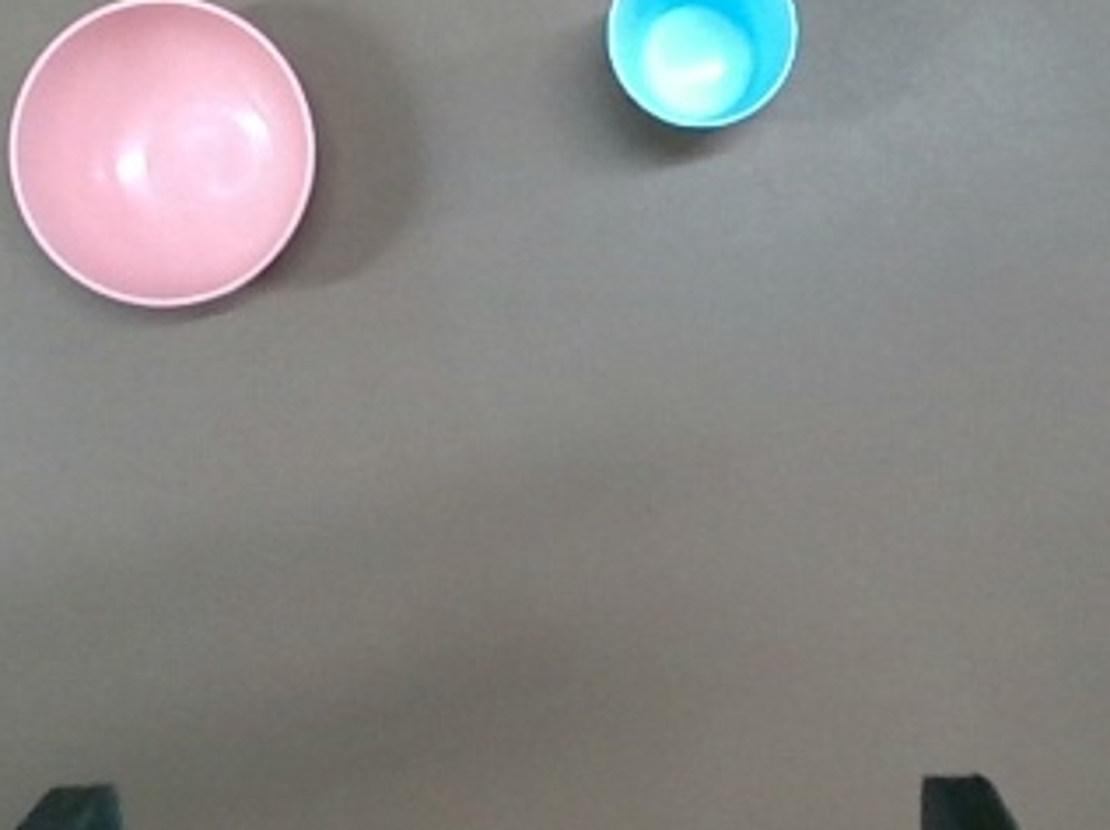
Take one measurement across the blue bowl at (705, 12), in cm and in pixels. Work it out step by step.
Actual span ≈ 8.1 cm
Opposite edges: (607, 33), (796, 33)
Apparent span = 796 - 607 = 189 px
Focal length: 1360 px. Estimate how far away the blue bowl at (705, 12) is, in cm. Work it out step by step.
Depth = focal length · actual span / apparent span = 1360 · 8.1 / 189 = 58.3 cm
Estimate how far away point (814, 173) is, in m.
0.633
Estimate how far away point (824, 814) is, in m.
0.638
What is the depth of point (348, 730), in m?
0.645
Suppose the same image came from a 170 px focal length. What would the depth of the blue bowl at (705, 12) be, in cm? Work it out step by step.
Depth = focal length · actual span / apparent span = 170 · 8.1 / 189 = 7.3 cm
